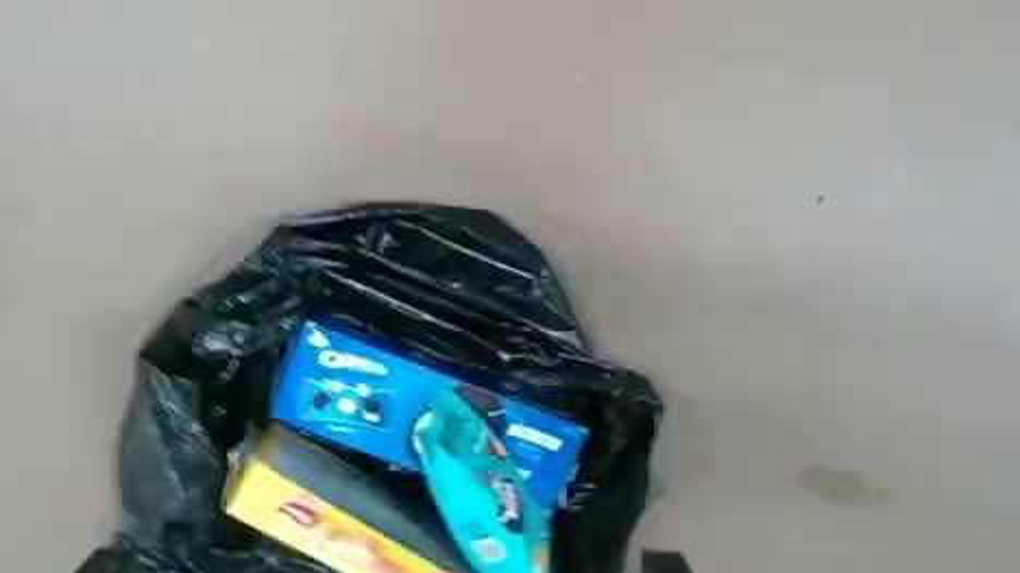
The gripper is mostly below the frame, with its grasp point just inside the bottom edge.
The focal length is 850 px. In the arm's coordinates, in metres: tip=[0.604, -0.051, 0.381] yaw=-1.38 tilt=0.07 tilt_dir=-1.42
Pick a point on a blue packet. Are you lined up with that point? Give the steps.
Blue packet: at (360, 393)
Going straight down, the gripper lands at: (396, 301)
Error right in the image ≈ -0.021 m
Error up in the image ≈ -0.052 m
Image right, in the arm's axes = (cos(yaw), sin(yaw)) = (cos(-1.38), sin(-1.38)) = (0.190, -0.982)
Image up, in the arm's axes = (-sin(yaw), cos(yaw)) = (0.982, 0.190)
Move = error right × image right + error up × image up = -0.021 × (0.190, -0.982) + (-0.052) × (0.982, 0.190) = (-0.055, 0.011) m
New position = tip + move = (0.604, -0.051) + (-0.055, 0.011) = (0.549, -0.040) m
Length of the move = √((-0.055)² + 0.011²) = 0.056 m
Lined up (within 0.02 m)? 0.056 ≥ 0.02, so no
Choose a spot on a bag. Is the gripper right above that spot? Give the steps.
Bag: at (208, 410)
Going straight down, the gripper lands at: (396, 301)
Error right in the image ≈ -0.110 m
Error up in the image ≈ -0.062 m
Image right, in the arm's axes = (cos(yaw), sin(yaw)) = (cos(-1.38), sin(-1.38)) = (0.190, -0.982)
Image up, in the arm's axes = (-sin(yaw), cos(yaw)) = (0.982, 0.190)
Move = error right × image right + error up × image up = -0.110 × (0.190, -0.982) + (-0.062) × (0.982, 0.190) = (-0.082, 0.096) m
New position = tip + move = (0.604, -0.051) + (-0.082, 0.096) = (0.522, 0.045) m
Length of the move = √((-0.082)² + 0.096²) = 0.126 m
Lined up (within 0.02 m)? 0.126 ≥ 0.02, so no
